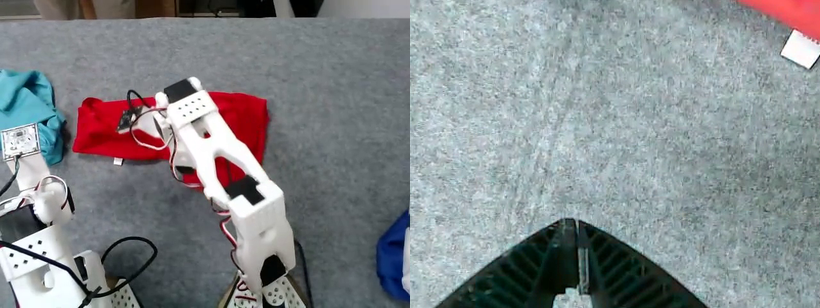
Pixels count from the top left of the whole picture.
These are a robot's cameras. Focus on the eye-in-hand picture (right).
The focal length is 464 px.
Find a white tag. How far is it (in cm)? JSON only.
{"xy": [803, 48], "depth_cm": 20.2}
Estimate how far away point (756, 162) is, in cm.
20.5
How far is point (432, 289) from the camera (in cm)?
21.8
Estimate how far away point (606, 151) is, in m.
0.210
